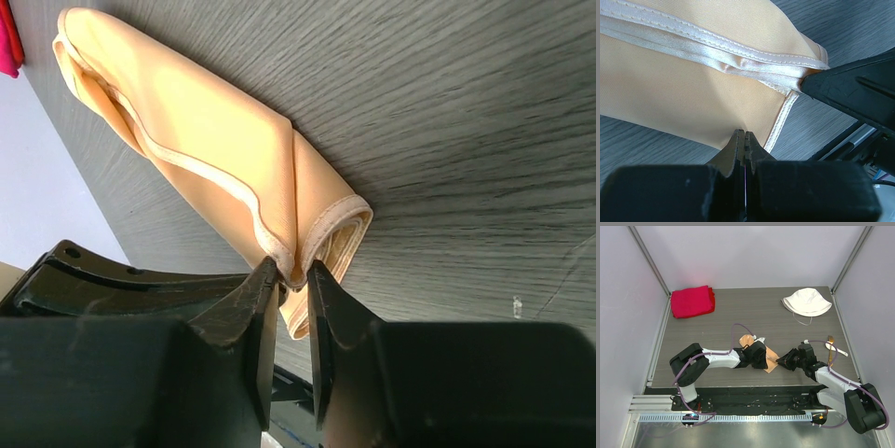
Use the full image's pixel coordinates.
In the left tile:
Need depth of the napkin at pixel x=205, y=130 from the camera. Somewhere near 17.6 cm.
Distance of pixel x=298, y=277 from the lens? Looks like 14.4 cm.
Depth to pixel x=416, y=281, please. 14.0 cm or so.
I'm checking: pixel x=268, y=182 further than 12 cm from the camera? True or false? true
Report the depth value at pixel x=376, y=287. Depth: 16.0 cm.
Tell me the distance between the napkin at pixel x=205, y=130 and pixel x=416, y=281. approx 11.9 cm
